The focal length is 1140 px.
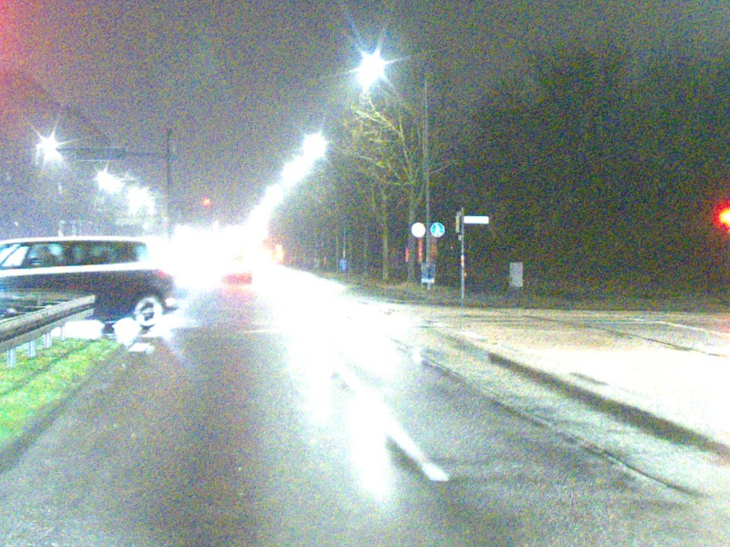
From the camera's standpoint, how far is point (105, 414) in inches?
443

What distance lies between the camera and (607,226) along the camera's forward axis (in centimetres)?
6170

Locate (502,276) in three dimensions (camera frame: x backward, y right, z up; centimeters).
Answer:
(-6328, 747, -14)

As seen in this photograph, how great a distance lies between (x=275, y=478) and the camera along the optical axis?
8.23 metres

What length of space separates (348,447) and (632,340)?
43.1 ft

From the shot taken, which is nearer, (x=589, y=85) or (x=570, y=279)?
(x=570, y=279)

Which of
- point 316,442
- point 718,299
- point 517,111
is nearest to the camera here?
point 316,442

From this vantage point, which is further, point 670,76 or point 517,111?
point 517,111

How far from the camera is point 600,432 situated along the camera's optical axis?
427 inches

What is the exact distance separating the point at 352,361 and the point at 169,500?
9.93 meters

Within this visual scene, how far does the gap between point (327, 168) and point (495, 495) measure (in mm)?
62080

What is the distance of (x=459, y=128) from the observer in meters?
54.3

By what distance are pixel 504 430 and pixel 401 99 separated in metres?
47.1

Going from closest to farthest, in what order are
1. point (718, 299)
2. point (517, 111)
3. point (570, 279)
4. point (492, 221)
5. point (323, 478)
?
1. point (323, 478)
2. point (718, 299)
3. point (492, 221)
4. point (570, 279)
5. point (517, 111)

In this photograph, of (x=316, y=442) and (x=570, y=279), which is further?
(x=570, y=279)

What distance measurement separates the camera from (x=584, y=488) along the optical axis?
323 inches

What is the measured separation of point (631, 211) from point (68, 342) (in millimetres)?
48969

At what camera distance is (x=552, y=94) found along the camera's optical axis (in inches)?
2771

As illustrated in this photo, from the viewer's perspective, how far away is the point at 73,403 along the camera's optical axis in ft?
37.8

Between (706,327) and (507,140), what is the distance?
51.6 meters

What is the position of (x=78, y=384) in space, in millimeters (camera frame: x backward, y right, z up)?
(-12369, -3159, -1163)

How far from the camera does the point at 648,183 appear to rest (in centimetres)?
5521

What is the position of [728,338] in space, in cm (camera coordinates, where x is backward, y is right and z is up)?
(-2192, 674, -116)
